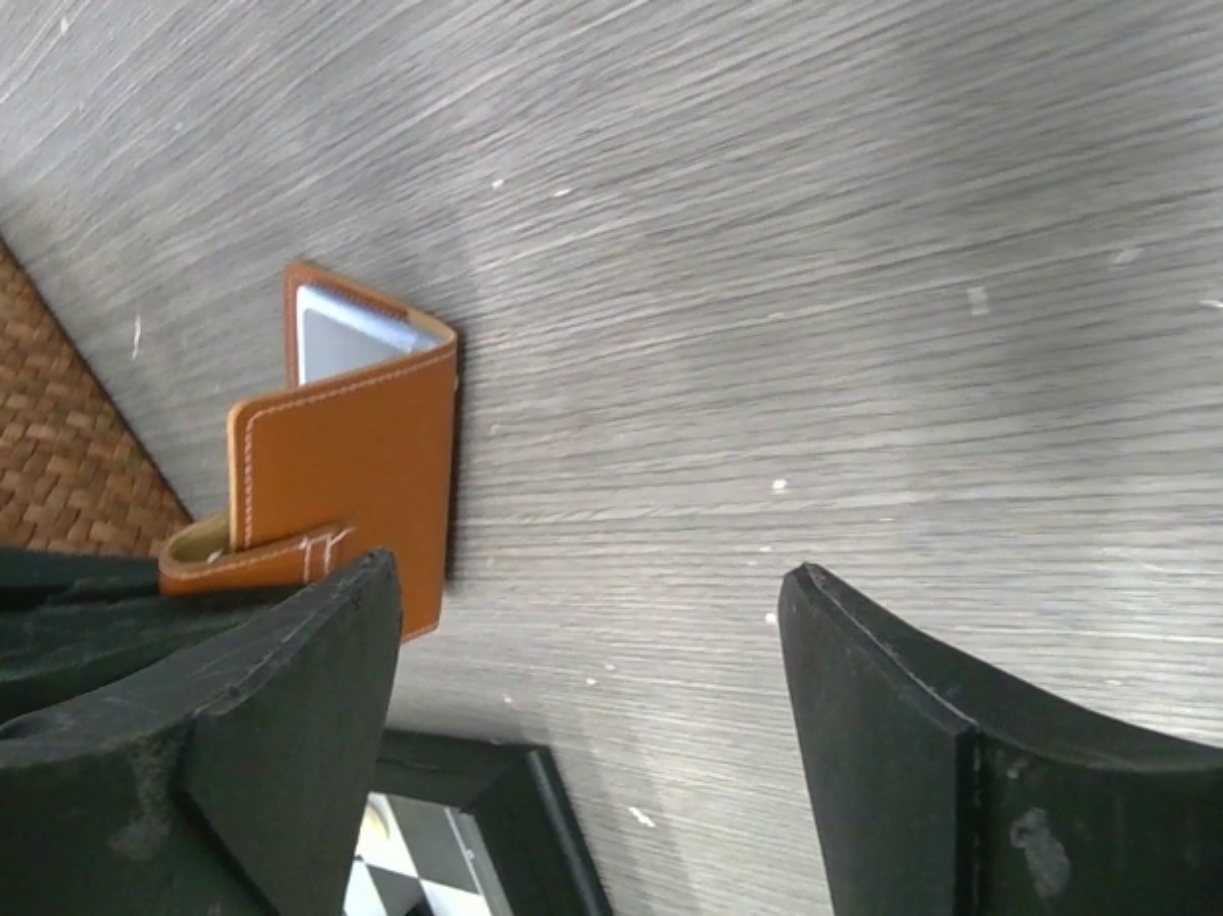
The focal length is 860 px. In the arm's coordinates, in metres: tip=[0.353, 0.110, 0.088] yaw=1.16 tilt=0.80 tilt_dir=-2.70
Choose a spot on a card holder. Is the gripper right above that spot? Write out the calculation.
Card holder: pixel (341, 444)
Where the gripper would land: (784, 456)
Error right in the image ≈ -0.107 m
Error up in the image ≈ -0.008 m
Image right, in the arm's axes = (cos(yaw), sin(yaw)) = (cos(1.16), sin(1.16)) = (0.399, 0.917)
Image up, in the arm's axes = (-sin(yaw), cos(yaw)) = (-0.917, 0.399)
Move = error right * image right + error up * image up = -0.107 * (0.399, 0.917) + (-0.008) * (-0.917, 0.399) = (-0.035, -0.101) m
Goal = tip + move = (0.353, 0.110) + (-0.035, -0.101) = (0.318, 0.009) m
Distance to move = sqrt((-0.035)^2 + (-0.101)^2) = 0.107 m
Lined up (within 0.02 m)? 0.107 >= 0.02, so no
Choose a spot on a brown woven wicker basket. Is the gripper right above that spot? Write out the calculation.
Brown woven wicker basket: pixel (10, 463)
Where the gripper would land: (784, 456)
Error right in the image ≈ -0.335 m
Error up in the image ≈ -0.066 m
Image right, in the arm's axes = (cos(yaw), sin(yaw)) = (cos(1.16), sin(1.16)) = (0.399, 0.917)
Image up, in the arm's axes = (-sin(yaw), cos(yaw)) = (-0.917, 0.399)
Move = error right * image right + error up * image up = -0.335 * (0.399, 0.917) + (-0.066) * (-0.917, 0.399) = (-0.073, -0.334) m
Goal = tip + move = (0.353, 0.110) + (-0.073, -0.334) = (0.280, -0.224) m
Distance to move = sqrt((-0.073)^2 + (-0.334)^2) = 0.342 m
Lined up (within 0.02 m)? 0.342 >= 0.02, so no
